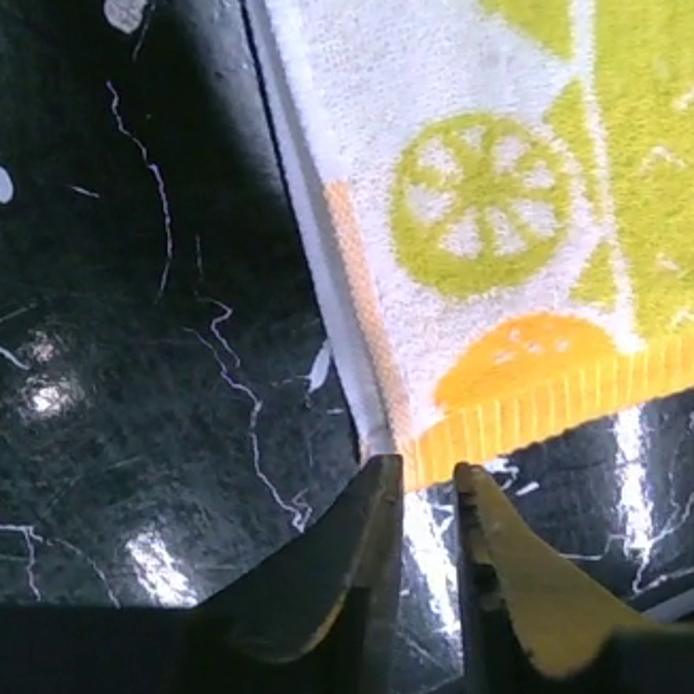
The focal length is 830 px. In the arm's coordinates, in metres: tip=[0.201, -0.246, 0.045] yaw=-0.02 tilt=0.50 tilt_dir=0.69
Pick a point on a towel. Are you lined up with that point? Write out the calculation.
Towel: pixel (650, 126)
Where the gripper would land: (381, 410)
Offset right in the image ≈ 0.057 m
Offset up in the image ≈ 0.052 m
Image right, in the arm's axes = (cos(yaw), sin(yaw)) = (cos(-0.02), sin(-0.02)) = (1.000, -0.020)
Image up, in the arm's axes = (-sin(yaw), cos(yaw)) = (0.020, 1.000)
Move = offset right × image right + offset up × image up = 0.057 × (1.000, -0.020) + 0.052 × (0.020, 1.000) = (0.058, 0.051) m
Target = tip + move = (0.201, -0.246) + (0.058, 0.051) = (0.259, -0.195) m
Length of the move = √(0.058² + 0.051²) = 0.077 m
Lined up (within 0.02 m)? 0.077 ≥ 0.02, so no
